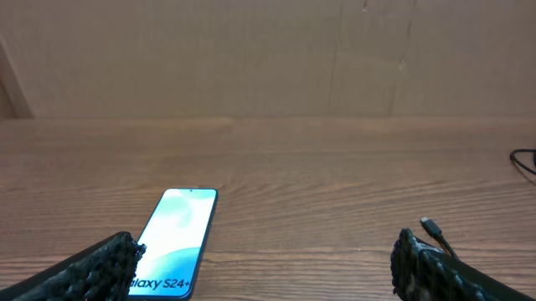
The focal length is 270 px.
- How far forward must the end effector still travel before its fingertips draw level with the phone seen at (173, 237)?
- around 15.9 cm
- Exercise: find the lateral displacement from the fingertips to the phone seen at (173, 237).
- 10.6 cm left
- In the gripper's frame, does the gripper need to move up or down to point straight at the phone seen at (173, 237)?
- down
